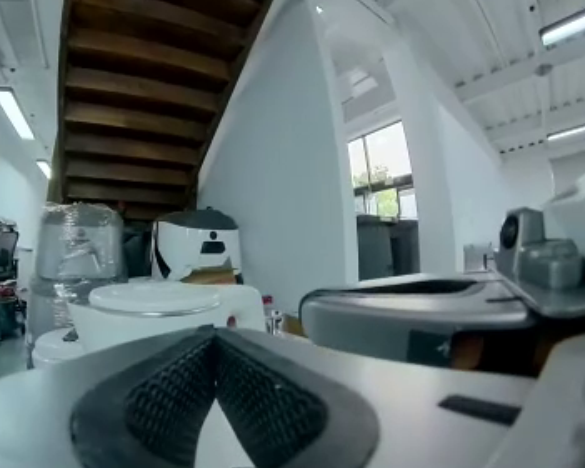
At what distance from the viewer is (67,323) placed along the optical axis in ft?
3.219

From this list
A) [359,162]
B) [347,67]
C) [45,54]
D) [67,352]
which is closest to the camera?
[67,352]

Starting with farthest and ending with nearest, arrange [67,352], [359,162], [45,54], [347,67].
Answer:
[359,162] > [347,67] > [45,54] > [67,352]

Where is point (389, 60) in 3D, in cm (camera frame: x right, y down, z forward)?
(88.0, -137.1, 183.2)

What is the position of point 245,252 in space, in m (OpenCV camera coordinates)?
(-0.342, 0.142, 1.872)

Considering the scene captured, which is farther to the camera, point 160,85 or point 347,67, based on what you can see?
point 347,67

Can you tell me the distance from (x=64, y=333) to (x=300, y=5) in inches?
92.78

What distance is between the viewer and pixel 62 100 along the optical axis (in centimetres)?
109.2

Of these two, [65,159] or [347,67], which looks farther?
[347,67]

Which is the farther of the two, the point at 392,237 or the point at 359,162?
the point at 359,162

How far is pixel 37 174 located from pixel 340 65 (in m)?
5.823

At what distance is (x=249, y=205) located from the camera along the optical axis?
183.9cm

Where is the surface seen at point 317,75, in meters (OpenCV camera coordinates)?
(0.183, -0.871, 1.277)

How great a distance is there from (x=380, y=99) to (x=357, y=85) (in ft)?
1.672

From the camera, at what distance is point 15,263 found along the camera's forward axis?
2243 millimetres

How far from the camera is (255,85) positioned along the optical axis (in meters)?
1.733

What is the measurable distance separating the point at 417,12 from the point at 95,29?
8.296 ft

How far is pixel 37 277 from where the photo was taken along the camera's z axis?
0.890 meters

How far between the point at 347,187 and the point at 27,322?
1870 mm

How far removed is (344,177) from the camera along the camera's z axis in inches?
48.95

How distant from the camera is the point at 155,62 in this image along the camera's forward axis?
129.0 cm

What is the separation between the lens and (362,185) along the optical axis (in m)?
4.458

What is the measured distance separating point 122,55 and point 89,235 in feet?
4.031
